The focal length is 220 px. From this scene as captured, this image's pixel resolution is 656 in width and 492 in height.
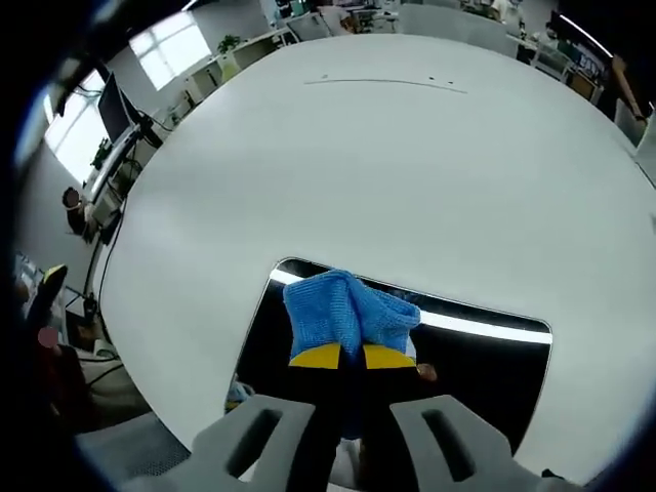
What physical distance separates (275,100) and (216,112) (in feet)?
0.598

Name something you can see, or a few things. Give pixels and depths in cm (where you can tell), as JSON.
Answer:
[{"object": "bunched blue cleaning cloth", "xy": [343, 315], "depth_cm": 10.7}, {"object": "round white table", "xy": [390, 174], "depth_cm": 18.5}, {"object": "dark rectangular mirror", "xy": [482, 369]}]

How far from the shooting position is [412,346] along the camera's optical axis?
0.403ft

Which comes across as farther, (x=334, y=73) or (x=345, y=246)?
(x=334, y=73)

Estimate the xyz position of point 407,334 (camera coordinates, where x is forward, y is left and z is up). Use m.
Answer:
(0.107, -0.037, -0.046)

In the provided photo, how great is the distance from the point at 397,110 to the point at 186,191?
1.025 ft

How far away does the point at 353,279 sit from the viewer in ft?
0.373

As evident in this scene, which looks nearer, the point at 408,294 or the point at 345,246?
the point at 408,294

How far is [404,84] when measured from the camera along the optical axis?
10.13 inches

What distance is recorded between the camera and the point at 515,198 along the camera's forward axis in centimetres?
15.2

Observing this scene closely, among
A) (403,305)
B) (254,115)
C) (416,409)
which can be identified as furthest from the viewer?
(254,115)

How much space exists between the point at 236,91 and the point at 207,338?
1.819ft

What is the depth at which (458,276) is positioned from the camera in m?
0.138

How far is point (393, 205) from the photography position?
0.171m

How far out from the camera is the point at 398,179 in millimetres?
181

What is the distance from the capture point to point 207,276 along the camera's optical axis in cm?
18.0

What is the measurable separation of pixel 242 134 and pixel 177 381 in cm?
33.6

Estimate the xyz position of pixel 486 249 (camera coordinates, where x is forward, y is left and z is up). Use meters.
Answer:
(0.141, -0.115, 0.000)
